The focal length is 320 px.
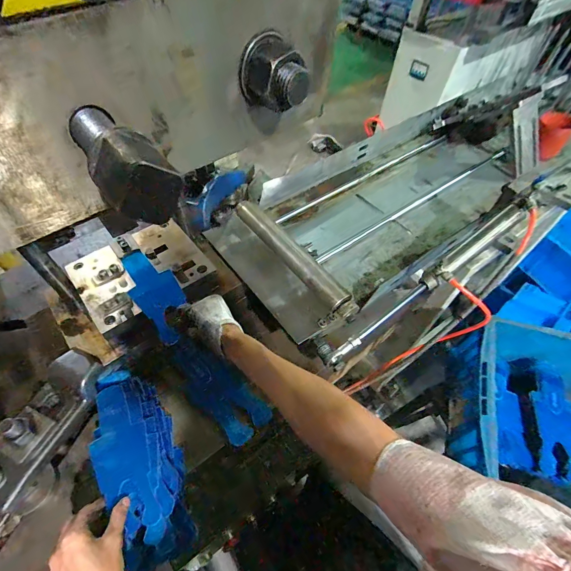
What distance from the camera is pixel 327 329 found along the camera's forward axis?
49.2 cm

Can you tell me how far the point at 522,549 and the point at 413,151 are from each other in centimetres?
87.1

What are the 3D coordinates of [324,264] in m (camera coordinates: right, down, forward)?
(0.071, -0.035, 0.623)

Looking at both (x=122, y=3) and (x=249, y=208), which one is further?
(x=249, y=208)

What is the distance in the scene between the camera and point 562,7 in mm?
1356

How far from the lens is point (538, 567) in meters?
0.171

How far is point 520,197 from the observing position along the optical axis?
1.771 feet

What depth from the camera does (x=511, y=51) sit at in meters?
1.703

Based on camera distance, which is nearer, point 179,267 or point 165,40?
point 165,40

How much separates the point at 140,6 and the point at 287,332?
390mm

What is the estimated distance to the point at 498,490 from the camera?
20.6 cm

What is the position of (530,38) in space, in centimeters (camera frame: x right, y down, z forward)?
(106.3, -106.5, 159.1)

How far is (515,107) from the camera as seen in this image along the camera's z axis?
29.52 inches

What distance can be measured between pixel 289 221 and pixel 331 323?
0.271 meters

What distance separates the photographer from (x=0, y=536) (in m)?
0.370

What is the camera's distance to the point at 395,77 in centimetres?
166.8

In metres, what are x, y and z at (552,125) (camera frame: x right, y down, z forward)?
(0.607, -0.358, 0.816)

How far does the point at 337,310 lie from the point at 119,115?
0.396 m

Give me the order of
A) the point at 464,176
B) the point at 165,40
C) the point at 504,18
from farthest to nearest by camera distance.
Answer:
1. the point at 504,18
2. the point at 464,176
3. the point at 165,40

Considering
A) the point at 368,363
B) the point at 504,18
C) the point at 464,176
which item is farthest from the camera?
the point at 504,18

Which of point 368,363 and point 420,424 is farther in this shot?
point 420,424

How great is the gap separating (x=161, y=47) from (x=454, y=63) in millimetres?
1694

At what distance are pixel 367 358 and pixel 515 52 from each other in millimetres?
1651
